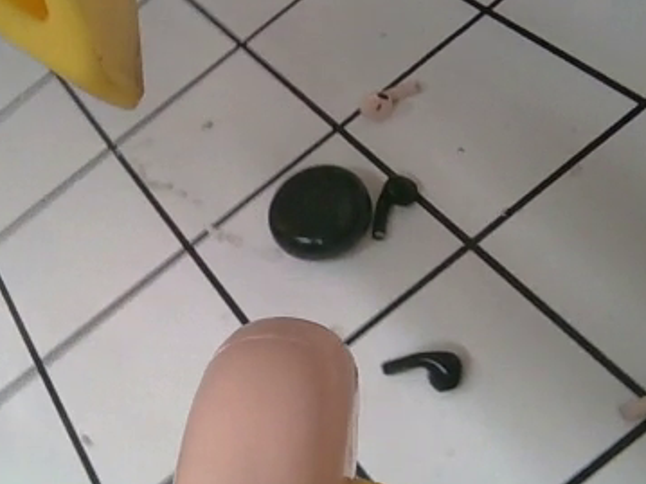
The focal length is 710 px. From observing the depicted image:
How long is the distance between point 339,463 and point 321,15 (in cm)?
37.9

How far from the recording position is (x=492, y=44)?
0.38 meters

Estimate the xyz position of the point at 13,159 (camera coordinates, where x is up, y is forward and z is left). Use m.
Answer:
(0.054, 0.443, 0.201)

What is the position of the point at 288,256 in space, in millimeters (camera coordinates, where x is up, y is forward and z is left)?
(-7, 347, 17)

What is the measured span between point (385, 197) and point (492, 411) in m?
0.11

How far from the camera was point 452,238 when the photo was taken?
1.078ft

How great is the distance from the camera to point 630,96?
0.34 metres

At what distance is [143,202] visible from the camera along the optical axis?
392 mm

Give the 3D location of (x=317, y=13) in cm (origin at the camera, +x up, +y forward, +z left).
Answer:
(13.5, 42.9, 0.4)

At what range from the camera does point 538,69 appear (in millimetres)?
364

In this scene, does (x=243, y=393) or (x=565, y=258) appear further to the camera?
(x=565, y=258)

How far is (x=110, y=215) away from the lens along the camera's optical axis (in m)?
0.39

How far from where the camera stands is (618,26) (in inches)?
14.31

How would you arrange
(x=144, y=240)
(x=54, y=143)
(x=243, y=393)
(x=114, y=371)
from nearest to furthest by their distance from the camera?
(x=243, y=393)
(x=114, y=371)
(x=144, y=240)
(x=54, y=143)

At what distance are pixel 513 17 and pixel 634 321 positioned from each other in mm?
176

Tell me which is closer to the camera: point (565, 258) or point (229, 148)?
point (565, 258)

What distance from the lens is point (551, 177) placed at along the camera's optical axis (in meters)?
0.33

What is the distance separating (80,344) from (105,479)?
75 mm

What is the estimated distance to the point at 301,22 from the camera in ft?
1.41

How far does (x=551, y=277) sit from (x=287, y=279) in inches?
4.57

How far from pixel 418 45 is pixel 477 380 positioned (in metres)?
0.19

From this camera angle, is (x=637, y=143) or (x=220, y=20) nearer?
(x=637, y=143)

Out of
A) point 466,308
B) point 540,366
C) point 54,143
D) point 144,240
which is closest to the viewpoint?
point 540,366
